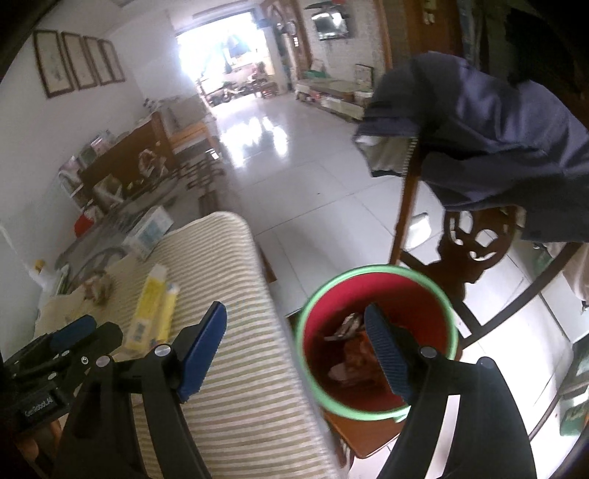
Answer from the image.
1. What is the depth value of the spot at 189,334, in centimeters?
8.2 centimeters.
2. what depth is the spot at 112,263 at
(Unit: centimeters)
41.4 centimeters.
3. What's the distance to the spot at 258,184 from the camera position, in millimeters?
1807 millimeters.
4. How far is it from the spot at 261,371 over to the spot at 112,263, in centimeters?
45.7 centimeters.
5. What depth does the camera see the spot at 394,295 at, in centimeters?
37.1 centimeters.
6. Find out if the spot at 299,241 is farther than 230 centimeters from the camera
No.
